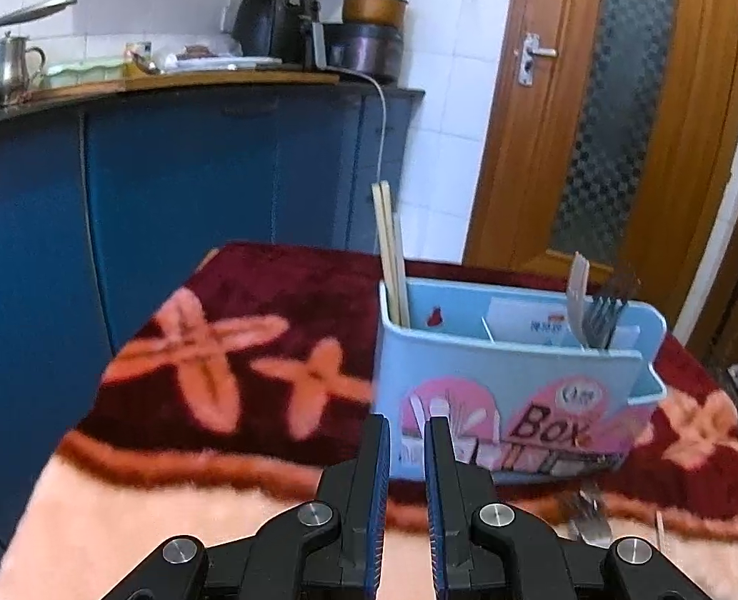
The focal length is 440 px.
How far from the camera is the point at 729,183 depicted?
1075 mm

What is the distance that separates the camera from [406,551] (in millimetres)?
204

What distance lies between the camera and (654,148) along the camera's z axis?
1.16 m

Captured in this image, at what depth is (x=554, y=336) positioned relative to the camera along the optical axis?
10.66 inches

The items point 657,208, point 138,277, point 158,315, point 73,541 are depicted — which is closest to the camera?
point 73,541

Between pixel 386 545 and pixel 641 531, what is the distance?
16.3 cm

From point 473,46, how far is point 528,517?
1589 millimetres

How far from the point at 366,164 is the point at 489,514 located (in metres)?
1.34

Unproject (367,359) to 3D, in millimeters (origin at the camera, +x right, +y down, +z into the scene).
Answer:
(-1, 48, 354)

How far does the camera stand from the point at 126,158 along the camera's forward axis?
58.6 cm

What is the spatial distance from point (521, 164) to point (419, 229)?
0.49 metres

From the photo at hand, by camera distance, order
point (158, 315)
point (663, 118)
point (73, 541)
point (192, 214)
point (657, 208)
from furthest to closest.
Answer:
point (657, 208)
point (663, 118)
point (192, 214)
point (158, 315)
point (73, 541)

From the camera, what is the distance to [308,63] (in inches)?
42.95

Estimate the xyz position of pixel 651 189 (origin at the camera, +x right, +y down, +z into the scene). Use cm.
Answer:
(92.7, -37.8, 121.5)

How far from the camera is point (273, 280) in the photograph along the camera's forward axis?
454 millimetres

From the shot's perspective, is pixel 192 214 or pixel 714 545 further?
pixel 192 214

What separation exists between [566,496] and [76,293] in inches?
27.02

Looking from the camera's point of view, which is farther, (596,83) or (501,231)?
(501,231)

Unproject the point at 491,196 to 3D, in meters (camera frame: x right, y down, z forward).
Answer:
(0.412, -0.356, 1.431)

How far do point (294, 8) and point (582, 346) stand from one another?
118.2 cm

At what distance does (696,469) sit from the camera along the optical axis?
25.3 centimetres

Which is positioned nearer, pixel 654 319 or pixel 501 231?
pixel 654 319

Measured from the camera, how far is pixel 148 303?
729mm
